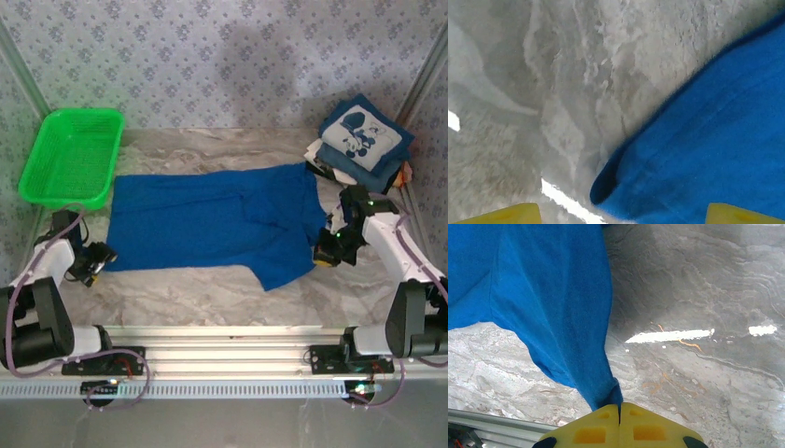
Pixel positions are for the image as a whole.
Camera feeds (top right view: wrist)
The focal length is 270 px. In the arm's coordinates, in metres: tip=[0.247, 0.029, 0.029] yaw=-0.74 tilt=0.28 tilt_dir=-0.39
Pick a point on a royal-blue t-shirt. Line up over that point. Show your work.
Royal-blue t-shirt: pixel (755, 137)
Going straight down, the gripper lands at: (617, 204)
Gap right in the picture ≈ 0.062 m
Gap up in the picture ≈ 0.016 m
Picture right, in the arm's axes = (cos(yaw), sin(yaw)) = (cos(-0.74), sin(-0.74)) = (0.738, -0.674)
Picture up, in the arm's axes = (-sin(yaw), cos(yaw)) = (0.674, 0.738)
Move = gap right · picture right + gap up · picture up = 0.062 · (0.738, -0.674) + 0.016 · (0.674, 0.738) = (0.057, -0.030) m
New position = tip + move = (0.247, 0.029) + (0.057, -0.030) = (0.304, -0.001) m
Distance to move = √(0.057² + (-0.030)²) = 0.064 m
Already lined up (within 0.02 m)? 0.064 ≥ 0.02, so no
